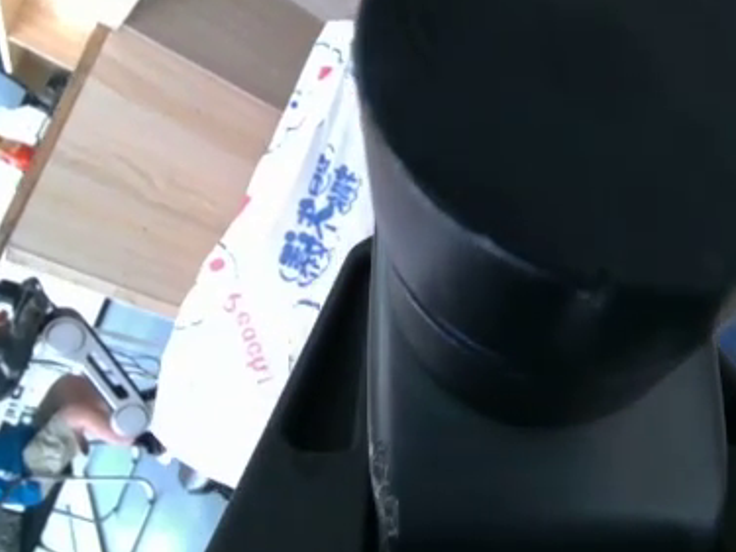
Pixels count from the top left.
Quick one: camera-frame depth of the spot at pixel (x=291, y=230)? 509 mm
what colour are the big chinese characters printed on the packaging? blue
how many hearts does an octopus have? an octopus has three hearts.
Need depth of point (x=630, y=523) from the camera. 62 mm
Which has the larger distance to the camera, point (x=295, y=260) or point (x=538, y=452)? point (x=295, y=260)
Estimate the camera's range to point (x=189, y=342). 462 mm
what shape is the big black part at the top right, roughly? a rounded cylinder
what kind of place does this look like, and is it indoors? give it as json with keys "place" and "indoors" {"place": "cluttered room or workspace", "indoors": true}
